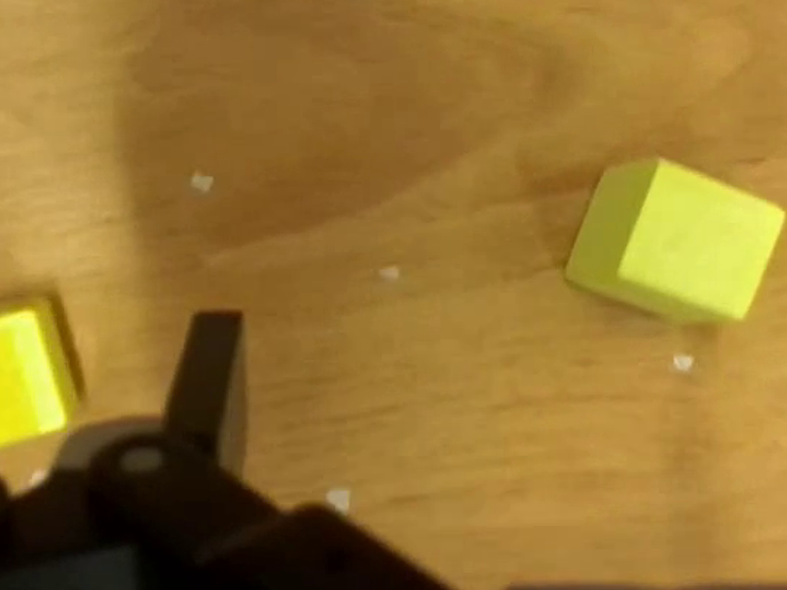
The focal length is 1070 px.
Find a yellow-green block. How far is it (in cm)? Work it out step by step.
Location: (674, 248)
Opposite edges: (587, 210), (763, 276)
Apparent size = √((763 − 587)² + (276 − 210)²) = 188 px
Real size ≈ 4.2 cm
Distance = focal length × real size / apparent size = 1070 × 4.2 / 188 = 23.9 cm
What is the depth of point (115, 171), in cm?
24.6
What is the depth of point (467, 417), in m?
0.268
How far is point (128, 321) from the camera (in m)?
0.252
